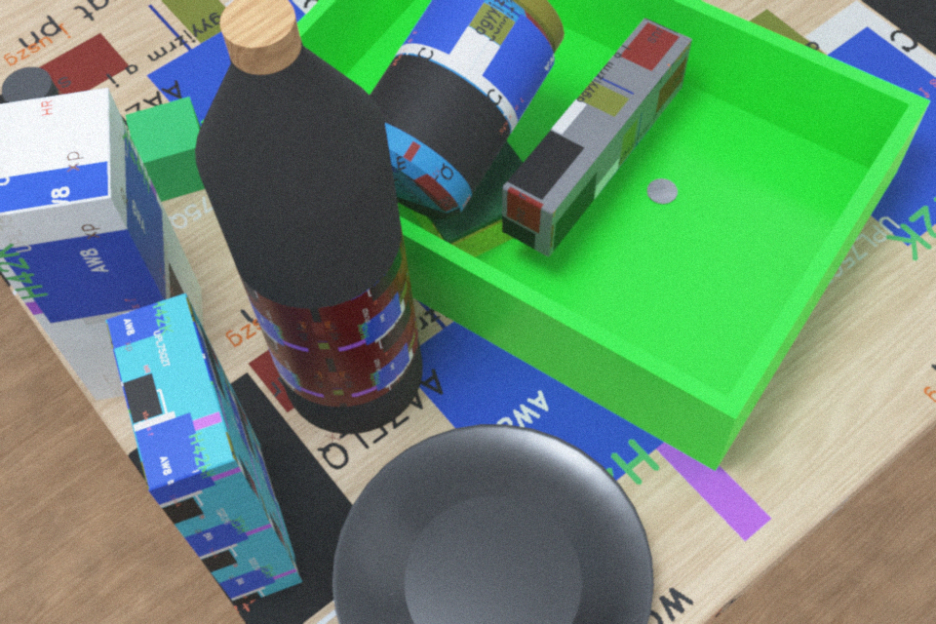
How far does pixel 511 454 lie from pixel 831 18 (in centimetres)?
42.8

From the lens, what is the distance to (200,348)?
53.7cm

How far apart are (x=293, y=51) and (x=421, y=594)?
32.8cm

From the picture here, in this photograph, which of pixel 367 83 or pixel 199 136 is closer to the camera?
pixel 199 136

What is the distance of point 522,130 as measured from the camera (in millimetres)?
820

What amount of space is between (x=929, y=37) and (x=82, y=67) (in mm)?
626

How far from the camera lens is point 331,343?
61.1 centimetres

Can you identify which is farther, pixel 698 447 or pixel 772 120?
pixel 772 120

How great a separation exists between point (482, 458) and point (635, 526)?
98mm

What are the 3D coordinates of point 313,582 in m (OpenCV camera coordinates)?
(-0.089, 0.155, 0.668)

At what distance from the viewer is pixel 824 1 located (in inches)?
34.38

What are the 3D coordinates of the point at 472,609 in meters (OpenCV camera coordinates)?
(0.002, 0.167, 0.652)

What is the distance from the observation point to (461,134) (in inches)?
26.73

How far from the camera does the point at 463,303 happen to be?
71.9 cm

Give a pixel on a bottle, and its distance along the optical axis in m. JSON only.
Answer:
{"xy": [312, 222], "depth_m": 0.515}

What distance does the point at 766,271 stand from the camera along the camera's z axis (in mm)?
755

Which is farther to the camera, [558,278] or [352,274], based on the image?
[558,278]

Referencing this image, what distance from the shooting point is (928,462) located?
1.675m

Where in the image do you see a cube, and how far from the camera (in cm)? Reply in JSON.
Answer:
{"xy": [168, 146], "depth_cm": 77.2}
